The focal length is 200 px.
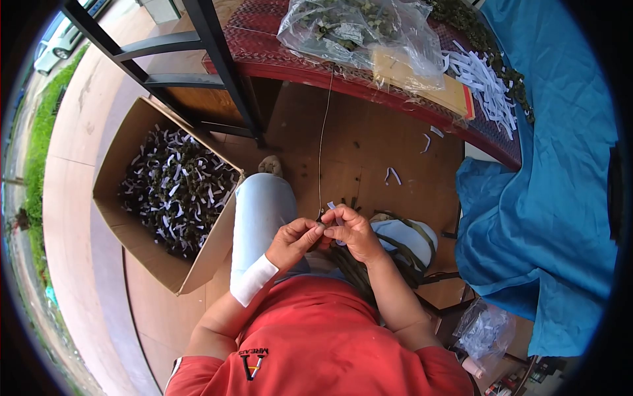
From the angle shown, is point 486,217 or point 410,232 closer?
point 410,232

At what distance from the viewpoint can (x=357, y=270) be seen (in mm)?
455

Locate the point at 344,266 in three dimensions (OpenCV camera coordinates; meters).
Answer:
(0.077, 0.179, 0.477)

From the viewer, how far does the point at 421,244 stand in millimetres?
413

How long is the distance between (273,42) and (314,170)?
22.27 inches

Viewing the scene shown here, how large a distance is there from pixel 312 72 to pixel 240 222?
313mm

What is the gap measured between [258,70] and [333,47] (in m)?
0.140

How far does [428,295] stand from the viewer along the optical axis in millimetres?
957

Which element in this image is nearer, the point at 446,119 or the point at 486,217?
the point at 446,119

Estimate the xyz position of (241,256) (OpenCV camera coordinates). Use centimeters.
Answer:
(-15.3, 13.3, 39.8)

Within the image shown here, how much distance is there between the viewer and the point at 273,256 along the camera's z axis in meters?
0.317

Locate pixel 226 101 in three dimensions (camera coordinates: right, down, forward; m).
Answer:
(-0.231, -0.246, 0.471)

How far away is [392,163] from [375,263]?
2.056 ft

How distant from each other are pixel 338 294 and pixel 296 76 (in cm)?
40.6

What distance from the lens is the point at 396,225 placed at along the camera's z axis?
1.630ft

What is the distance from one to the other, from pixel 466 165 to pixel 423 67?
0.616 m

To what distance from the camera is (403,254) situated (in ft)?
1.355

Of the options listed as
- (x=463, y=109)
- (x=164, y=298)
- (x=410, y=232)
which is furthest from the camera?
(x=164, y=298)

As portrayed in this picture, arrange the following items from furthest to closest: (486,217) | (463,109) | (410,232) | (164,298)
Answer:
(164,298), (486,217), (410,232), (463,109)

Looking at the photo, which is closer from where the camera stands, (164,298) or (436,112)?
(436,112)

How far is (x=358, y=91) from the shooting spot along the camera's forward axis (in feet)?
1.093

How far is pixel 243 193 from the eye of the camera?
15.47 inches

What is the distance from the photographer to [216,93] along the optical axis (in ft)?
1.391
